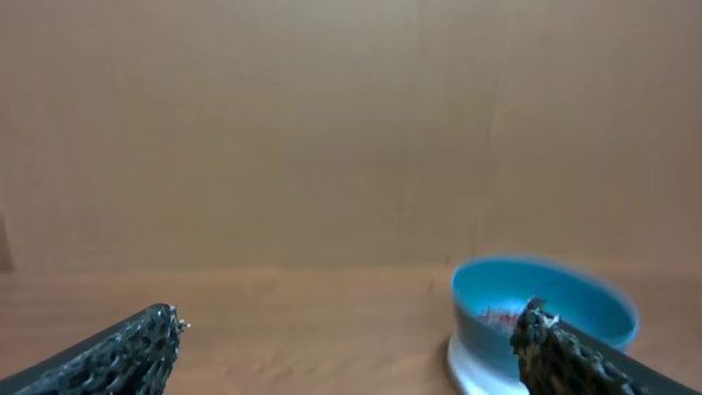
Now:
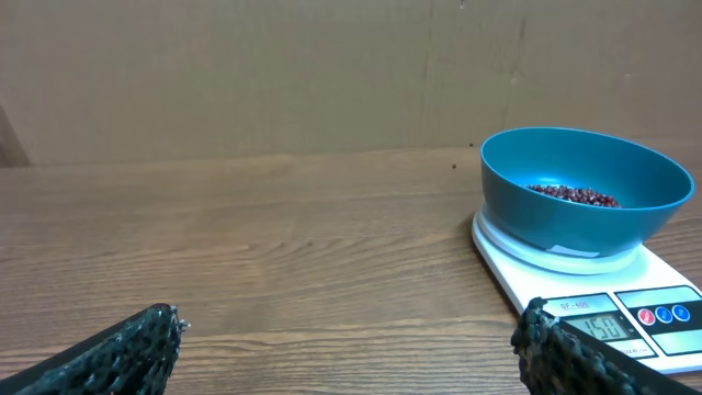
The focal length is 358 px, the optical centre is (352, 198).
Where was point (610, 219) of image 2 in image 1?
hidden
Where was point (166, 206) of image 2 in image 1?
hidden
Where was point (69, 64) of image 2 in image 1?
[80, 180]
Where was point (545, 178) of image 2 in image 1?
[511, 305]
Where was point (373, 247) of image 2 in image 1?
[352, 372]
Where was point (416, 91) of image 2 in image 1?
[394, 214]
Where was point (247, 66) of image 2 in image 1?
[243, 188]
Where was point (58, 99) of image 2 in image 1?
[61, 210]
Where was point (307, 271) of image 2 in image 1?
out of view
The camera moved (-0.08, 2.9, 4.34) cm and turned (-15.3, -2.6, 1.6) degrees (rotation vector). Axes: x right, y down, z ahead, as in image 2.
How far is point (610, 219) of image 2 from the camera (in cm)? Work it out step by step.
Same point in image 1: hidden, so can't triangulate
Depth ~ 26.3 cm
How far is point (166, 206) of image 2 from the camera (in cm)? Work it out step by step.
Same point in image 1: hidden, so can't triangulate
Depth ~ 47.6 cm
